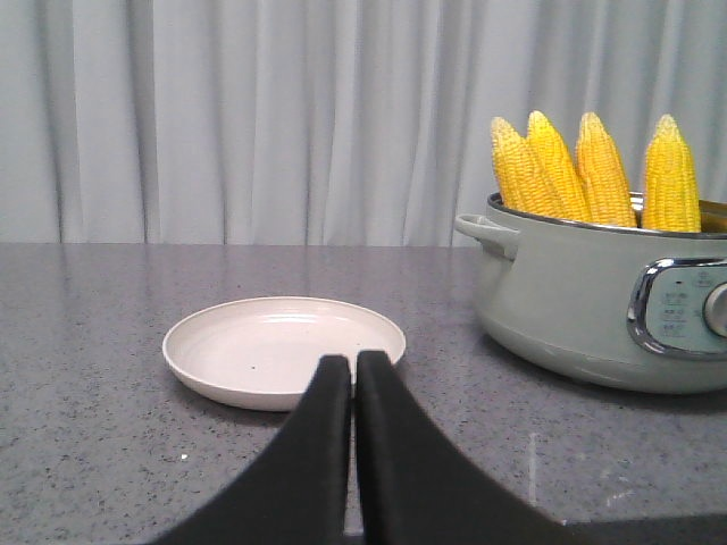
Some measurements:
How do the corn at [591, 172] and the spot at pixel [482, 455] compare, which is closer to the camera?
spot at pixel [482, 455]

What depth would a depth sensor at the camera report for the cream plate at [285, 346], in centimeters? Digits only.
49.5

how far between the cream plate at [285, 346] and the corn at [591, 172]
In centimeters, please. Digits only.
35.4

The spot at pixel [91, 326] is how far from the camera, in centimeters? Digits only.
54.6

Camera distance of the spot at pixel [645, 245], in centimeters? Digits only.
40.3

